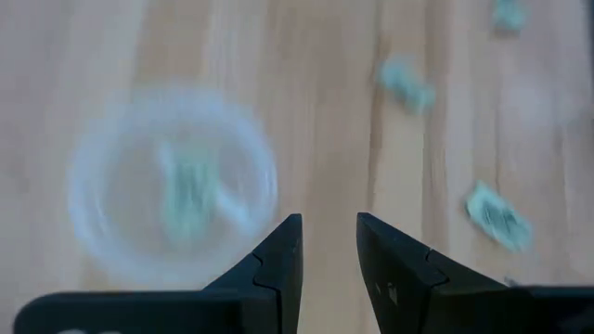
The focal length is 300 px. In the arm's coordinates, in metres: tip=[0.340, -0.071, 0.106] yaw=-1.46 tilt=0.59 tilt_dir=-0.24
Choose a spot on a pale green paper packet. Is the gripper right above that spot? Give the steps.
Pale green paper packet: at (492, 212)
Spot straight below the gripper: (279, 227)
Error right in the image ≈ 0.176 m
Error up in the image ≈ 0.011 m
Image right, in the arm's axes = (cos(yaw), sin(yaw)) = (cos(-1.46), sin(-1.46)) = (0.111, -0.994)
Image up, in the arm's axes = (-sin(yaw), cos(yaw)) = (0.994, 0.111)
Move = error right × image right + error up × image up = 0.176 × (0.111, -0.994) + 0.011 × (0.994, 0.111) = (0.030, -0.174) m
Target = tip + move = (0.340, -0.071) + (0.030, -0.174) = (0.370, -0.245) m
Distance to move = √(0.030² + (-0.174)²) = 0.177 m
Lined up (within 0.02 m)? 0.177 ≥ 0.02, so no
